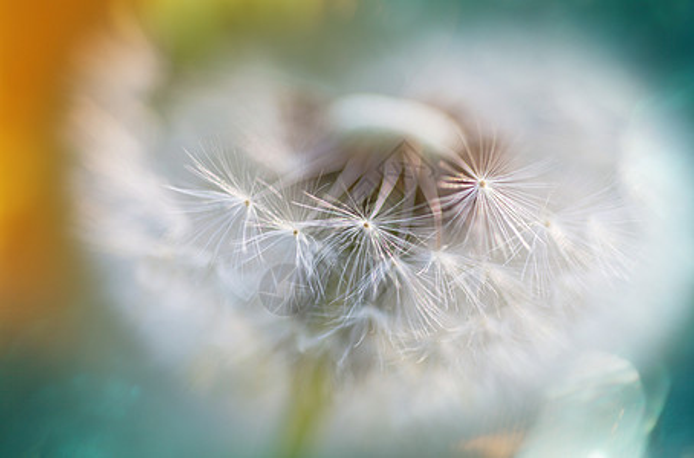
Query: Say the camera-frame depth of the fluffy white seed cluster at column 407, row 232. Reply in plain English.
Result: Around 0.072 m.
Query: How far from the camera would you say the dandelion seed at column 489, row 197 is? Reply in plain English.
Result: Approximately 0.071 m.
